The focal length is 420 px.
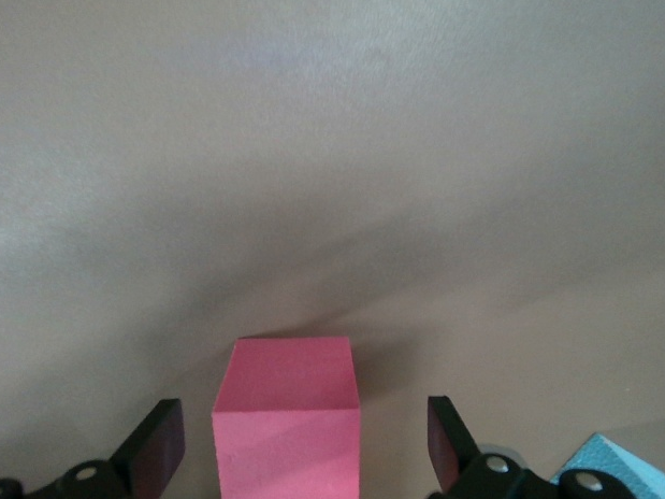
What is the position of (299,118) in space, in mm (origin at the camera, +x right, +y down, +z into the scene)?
(-15, -58, 186)

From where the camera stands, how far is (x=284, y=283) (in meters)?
0.209

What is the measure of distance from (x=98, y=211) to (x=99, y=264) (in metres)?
0.026

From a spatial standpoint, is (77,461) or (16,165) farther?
(77,461)

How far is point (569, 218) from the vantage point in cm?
20.7

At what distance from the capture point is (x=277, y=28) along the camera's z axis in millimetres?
175

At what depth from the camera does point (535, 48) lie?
0.600 feet

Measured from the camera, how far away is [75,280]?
0.203 metres

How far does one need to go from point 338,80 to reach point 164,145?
0.083m

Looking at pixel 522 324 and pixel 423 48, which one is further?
pixel 522 324

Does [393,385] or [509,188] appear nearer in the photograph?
[509,188]

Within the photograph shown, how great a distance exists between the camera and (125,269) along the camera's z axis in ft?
0.664

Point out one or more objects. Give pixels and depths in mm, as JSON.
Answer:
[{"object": "red cube", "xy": [289, 427], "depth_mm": 166}]

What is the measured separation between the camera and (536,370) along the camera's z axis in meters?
0.232

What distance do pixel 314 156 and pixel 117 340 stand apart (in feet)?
0.452

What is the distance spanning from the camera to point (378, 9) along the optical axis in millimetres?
175

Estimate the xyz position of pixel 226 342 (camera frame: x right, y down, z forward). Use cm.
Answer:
(-5.6, 4.9, 21.7)

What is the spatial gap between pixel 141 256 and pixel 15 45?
0.100m
